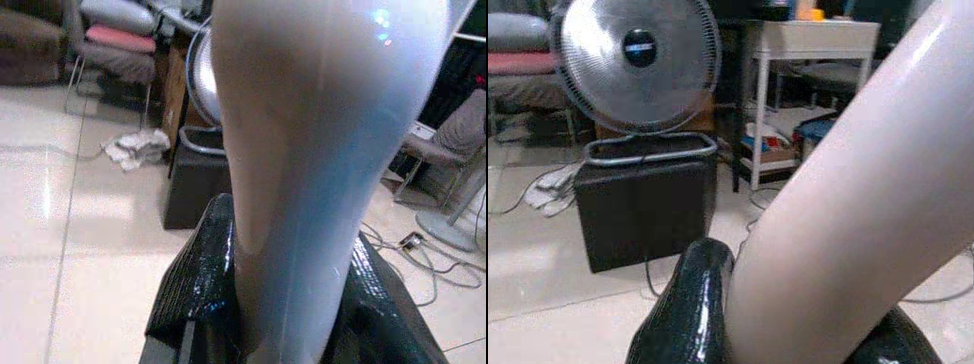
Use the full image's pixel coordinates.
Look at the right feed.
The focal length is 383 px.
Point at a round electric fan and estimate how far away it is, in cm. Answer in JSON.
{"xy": [637, 62], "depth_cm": 96.6}
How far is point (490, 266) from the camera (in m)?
1.079
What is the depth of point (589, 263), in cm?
105.3
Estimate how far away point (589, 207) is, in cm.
97.5
